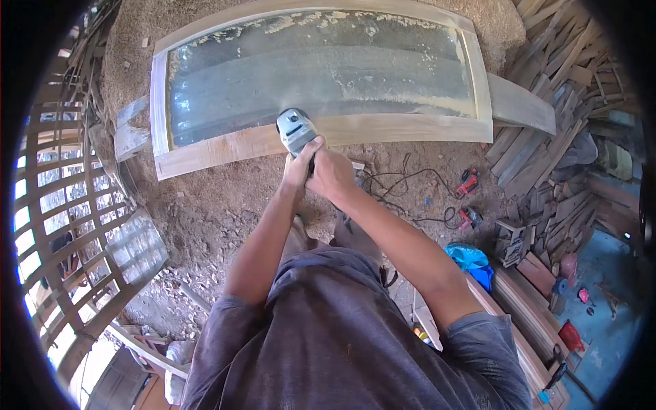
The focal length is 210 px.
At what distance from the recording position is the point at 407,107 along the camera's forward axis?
1.673 feet

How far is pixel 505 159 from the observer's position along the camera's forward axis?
4.595 ft

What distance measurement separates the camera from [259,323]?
0.28 m

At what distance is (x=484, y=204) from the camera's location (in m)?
1.59

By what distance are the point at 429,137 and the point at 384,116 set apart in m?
0.14

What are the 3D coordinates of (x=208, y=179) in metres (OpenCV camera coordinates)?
(-0.783, -0.203, 1.113)

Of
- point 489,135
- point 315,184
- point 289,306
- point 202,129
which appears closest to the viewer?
point 289,306

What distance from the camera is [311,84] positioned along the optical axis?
0.47m

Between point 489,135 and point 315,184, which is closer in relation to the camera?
point 315,184

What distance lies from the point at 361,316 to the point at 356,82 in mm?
531

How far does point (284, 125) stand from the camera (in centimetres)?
40.4

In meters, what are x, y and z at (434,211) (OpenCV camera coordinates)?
(0.765, -0.014, 1.500)

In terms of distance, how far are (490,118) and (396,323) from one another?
2.313 ft

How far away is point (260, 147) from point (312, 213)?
91.3 cm

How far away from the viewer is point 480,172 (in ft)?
4.90

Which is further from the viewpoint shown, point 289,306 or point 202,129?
point 202,129

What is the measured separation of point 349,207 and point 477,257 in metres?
1.51

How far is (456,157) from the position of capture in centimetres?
140.2

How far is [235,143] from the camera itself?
0.48m

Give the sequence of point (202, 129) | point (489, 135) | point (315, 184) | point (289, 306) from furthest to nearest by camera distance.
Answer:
point (489, 135) → point (202, 129) → point (315, 184) → point (289, 306)

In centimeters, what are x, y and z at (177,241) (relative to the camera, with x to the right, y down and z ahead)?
(-119.8, 22.0, 124.7)

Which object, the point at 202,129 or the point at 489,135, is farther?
the point at 489,135

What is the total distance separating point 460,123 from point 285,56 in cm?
55.1
